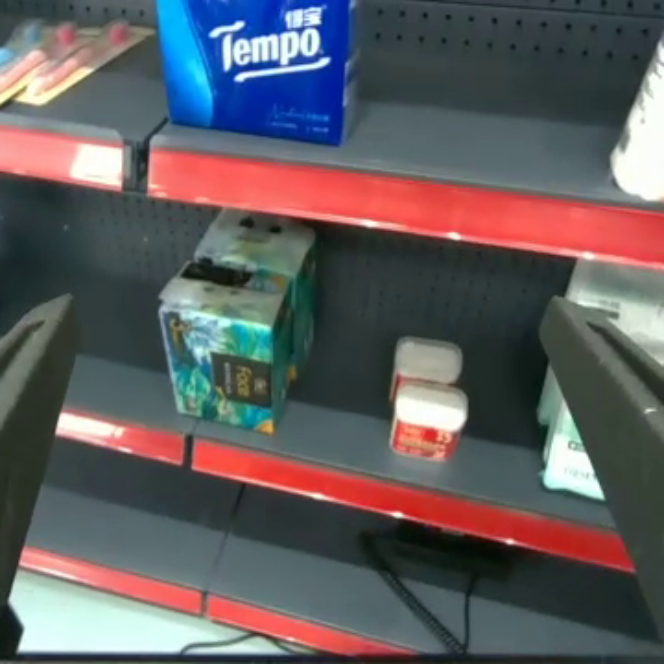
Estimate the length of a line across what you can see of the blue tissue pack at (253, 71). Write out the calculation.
Physical size ≈ 15.8 cm
Edge pixels: (165, 71), (356, 71)
Apparent size = 356 − 165 = 191 px
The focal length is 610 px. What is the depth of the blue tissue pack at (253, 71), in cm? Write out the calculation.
Depth = focal length × physical size / apparent size = 610 × 15.8 / 191 = 50.5 cm
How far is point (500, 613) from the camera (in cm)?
94.7
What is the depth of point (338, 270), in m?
0.86
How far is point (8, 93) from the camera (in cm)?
55.3
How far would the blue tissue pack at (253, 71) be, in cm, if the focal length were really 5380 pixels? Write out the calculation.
Depth = focal length × physical size / apparent size = 5380 × 15.8 / 191 = 445.0 cm
